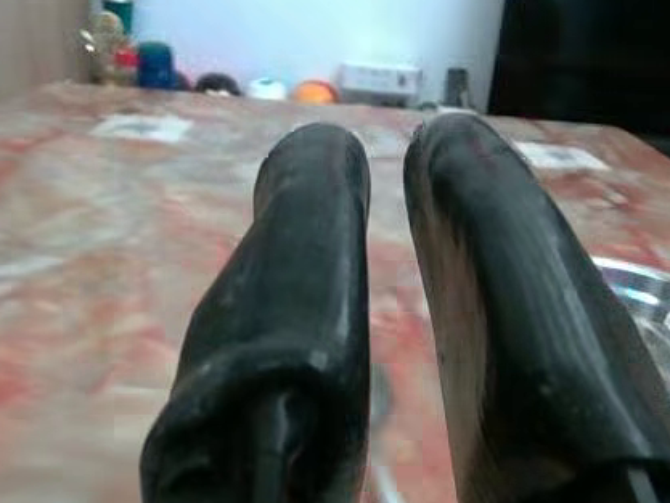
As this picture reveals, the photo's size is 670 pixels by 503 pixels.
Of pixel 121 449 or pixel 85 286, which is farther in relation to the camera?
pixel 85 286

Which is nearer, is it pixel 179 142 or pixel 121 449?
pixel 121 449

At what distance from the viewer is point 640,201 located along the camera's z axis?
67.2 centimetres

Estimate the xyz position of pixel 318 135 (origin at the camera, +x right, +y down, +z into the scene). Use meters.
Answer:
(-0.003, -0.016, 0.090)

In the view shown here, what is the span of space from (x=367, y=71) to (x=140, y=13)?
1.673 feet

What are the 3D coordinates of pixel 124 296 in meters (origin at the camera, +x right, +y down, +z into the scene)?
(-0.136, 0.028, 0.420)

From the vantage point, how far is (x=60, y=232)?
50.0cm

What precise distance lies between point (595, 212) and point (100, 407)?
1.612 ft

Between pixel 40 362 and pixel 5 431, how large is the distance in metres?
0.054

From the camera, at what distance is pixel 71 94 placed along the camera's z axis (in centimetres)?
91.4

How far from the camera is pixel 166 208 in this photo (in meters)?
0.557

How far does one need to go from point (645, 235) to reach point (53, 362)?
1.633 feet

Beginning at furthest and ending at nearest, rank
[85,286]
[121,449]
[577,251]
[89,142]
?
[89,142], [85,286], [121,449], [577,251]

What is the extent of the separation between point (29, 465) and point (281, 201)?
0.874 ft

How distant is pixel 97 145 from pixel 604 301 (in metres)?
0.714

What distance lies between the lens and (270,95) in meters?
1.377

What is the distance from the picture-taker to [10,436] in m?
0.302

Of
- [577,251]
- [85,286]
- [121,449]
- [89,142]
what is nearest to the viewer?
[577,251]

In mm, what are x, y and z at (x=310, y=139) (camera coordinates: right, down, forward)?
(-4, -16, 89)

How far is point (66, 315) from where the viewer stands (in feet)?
1.296

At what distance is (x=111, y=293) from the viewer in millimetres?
421

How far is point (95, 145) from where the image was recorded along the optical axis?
27.97 inches
